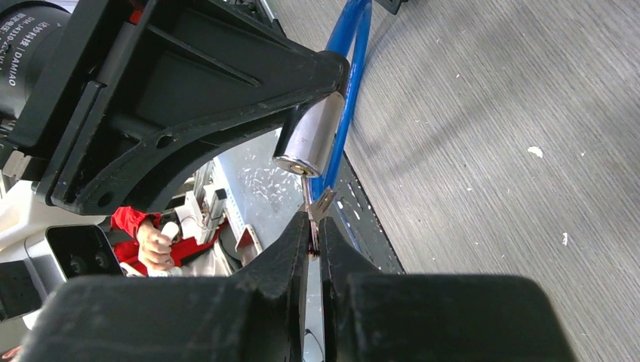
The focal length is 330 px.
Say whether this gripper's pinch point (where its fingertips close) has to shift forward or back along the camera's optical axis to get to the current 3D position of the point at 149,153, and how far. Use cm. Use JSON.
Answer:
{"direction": "back", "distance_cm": 2.0}

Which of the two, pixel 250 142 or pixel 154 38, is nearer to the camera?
pixel 154 38

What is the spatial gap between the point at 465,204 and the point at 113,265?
265 mm

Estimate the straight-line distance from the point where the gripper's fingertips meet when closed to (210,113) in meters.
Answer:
0.064

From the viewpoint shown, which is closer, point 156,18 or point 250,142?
point 156,18

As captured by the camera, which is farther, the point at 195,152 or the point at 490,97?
the point at 490,97

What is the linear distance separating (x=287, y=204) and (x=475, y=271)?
0.343m

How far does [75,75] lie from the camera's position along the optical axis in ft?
0.399

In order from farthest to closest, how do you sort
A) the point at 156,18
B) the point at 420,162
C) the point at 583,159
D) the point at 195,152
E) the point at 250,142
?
the point at 250,142, the point at 420,162, the point at 583,159, the point at 195,152, the point at 156,18

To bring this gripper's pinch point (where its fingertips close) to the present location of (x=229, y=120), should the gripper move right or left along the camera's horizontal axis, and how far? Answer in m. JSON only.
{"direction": "left", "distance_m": 0.035}

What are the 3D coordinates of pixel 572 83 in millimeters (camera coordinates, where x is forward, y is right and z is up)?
(202, 157, 62)

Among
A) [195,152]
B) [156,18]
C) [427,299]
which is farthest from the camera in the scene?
[195,152]

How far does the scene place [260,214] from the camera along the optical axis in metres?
0.689

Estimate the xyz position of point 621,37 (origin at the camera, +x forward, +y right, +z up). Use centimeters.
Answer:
(17.9, 16.6, 8.0)

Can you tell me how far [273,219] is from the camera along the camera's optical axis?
0.640 m

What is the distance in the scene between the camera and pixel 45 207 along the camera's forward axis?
0.140 m

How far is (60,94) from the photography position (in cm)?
11.9

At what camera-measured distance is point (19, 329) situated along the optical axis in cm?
13.0

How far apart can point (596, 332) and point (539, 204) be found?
0.096m

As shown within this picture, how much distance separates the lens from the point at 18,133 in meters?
0.117

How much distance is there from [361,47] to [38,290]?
30.6 cm

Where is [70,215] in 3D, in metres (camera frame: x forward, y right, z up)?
(0.154, -0.120, -0.016)

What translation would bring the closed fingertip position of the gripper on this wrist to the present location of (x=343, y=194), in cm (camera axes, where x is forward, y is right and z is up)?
(28.4, 3.2, 0.1)

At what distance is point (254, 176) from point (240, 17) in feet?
1.767

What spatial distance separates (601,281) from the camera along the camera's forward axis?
0.217 metres

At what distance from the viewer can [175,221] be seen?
105.0 centimetres
